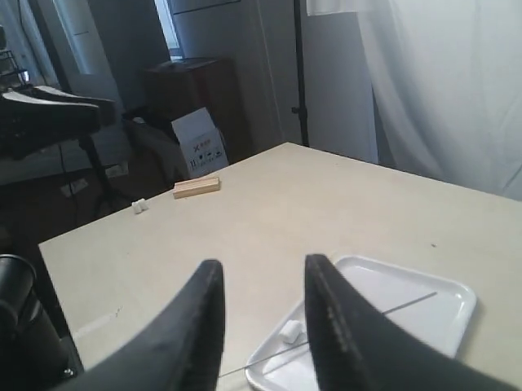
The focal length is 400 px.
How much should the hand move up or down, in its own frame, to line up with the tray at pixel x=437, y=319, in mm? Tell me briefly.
It's 253 millimetres down in the gripper's frame.
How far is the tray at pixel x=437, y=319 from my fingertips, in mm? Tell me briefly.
approx 440 millimetres
